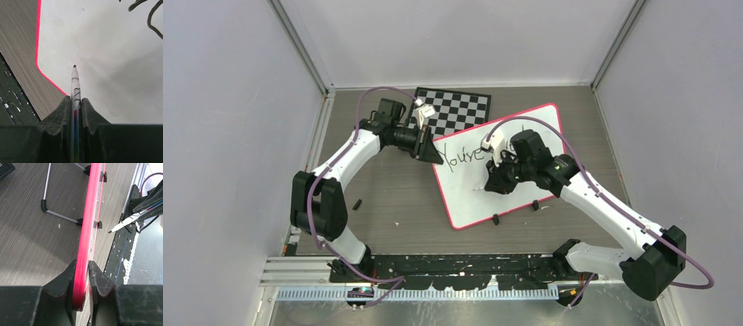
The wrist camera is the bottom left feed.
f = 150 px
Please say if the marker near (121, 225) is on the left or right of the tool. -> My answer: right.
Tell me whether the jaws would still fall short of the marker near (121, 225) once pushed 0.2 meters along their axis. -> nope
